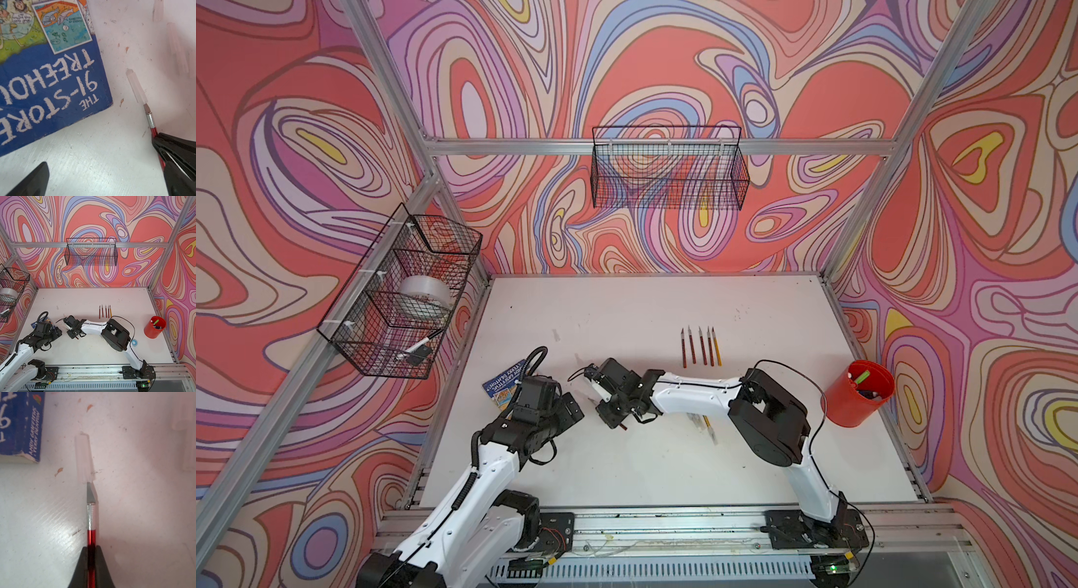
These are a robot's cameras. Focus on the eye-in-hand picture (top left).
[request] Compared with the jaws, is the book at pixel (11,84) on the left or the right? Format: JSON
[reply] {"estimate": "left"}
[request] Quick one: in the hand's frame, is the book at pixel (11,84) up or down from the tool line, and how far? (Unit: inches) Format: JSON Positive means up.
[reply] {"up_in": 2.1}
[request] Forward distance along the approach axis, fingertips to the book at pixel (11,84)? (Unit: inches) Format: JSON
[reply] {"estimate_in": 1.0}
